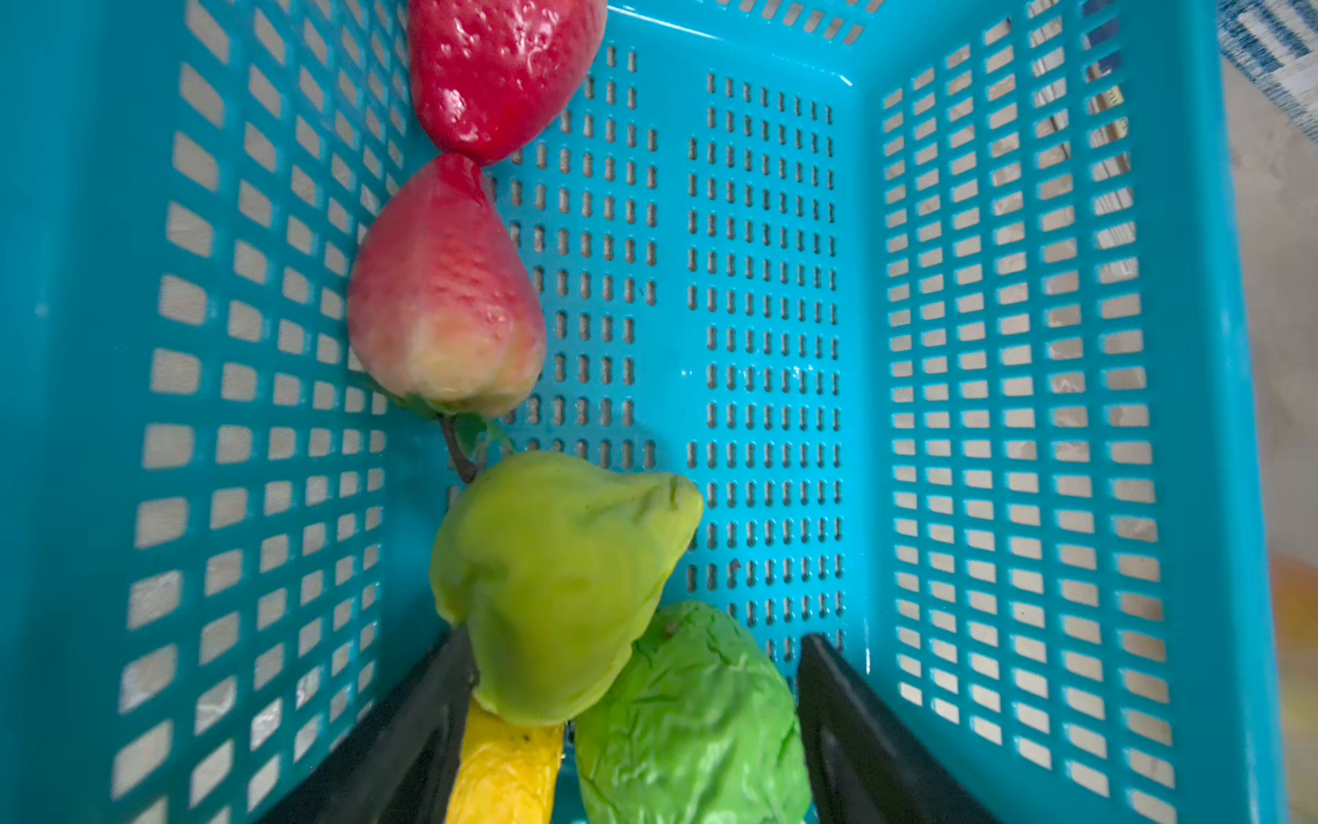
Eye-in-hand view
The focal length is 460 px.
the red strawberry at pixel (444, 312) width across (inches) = 1.8
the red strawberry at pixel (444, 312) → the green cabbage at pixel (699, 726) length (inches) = 4.6
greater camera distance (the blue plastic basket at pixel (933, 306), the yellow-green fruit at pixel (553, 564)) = blue plastic basket
